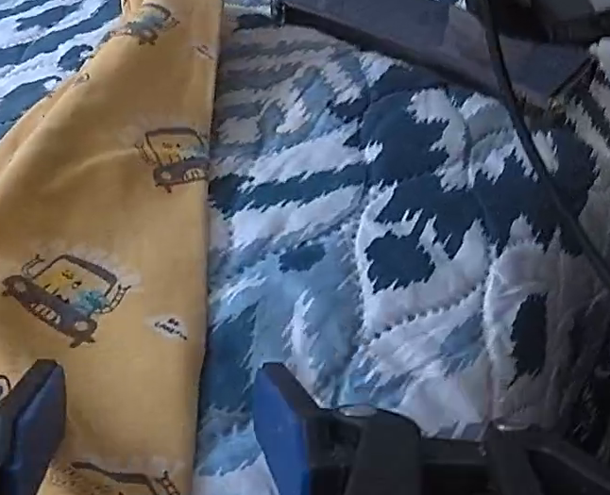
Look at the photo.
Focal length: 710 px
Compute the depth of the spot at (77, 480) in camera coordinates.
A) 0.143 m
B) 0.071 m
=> A) 0.143 m
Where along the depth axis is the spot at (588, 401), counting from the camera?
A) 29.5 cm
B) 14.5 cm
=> A) 29.5 cm
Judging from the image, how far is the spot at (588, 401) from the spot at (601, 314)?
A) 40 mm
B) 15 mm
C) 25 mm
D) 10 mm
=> A) 40 mm
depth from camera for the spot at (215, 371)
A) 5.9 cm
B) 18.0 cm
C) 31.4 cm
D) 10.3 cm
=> B) 18.0 cm
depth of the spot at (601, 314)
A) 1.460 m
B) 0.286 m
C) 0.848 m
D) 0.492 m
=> B) 0.286 m
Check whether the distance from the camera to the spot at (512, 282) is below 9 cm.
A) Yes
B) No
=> B) No
